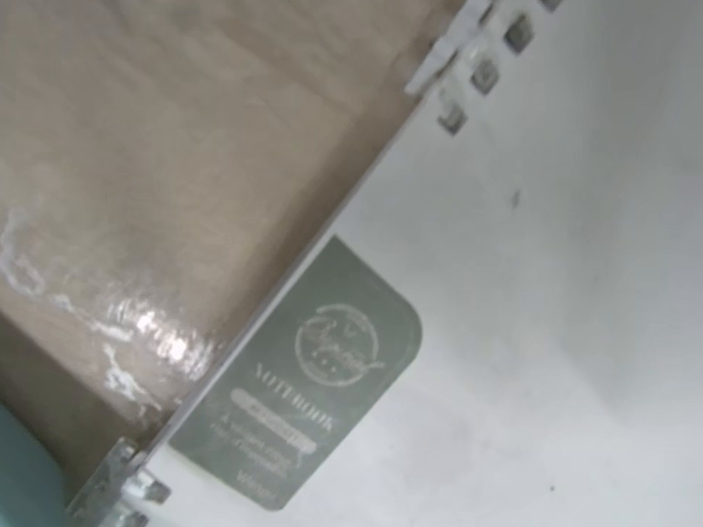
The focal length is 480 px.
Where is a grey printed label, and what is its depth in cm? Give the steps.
Location: (331, 349)
Endpoints: (222, 479), (385, 282)
Size in pixels = √((385 - 222)² + (479 - 282)²) = 256 px
Actual size ≈ 6.2 cm
Depth = focal length × actual size / size in pixels = 480 × 6.2 / 256 = 11.6 cm
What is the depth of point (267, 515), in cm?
12.5
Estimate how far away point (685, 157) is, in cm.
10.8
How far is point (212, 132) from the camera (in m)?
0.097
